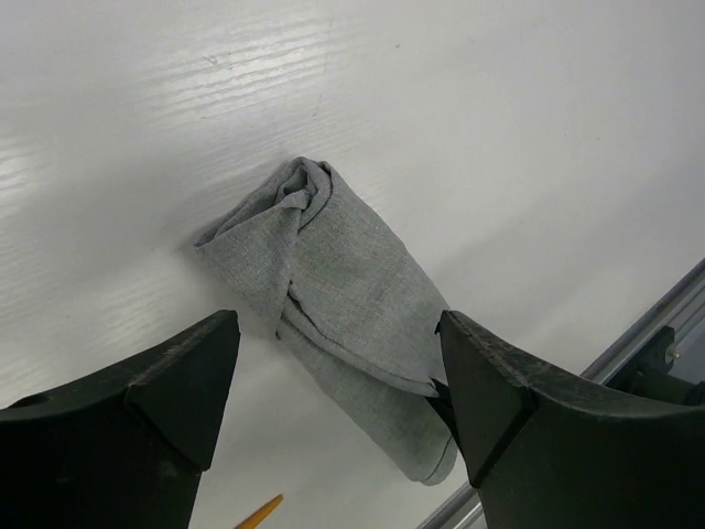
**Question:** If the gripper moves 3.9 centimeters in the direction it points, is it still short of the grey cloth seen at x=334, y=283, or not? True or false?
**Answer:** True

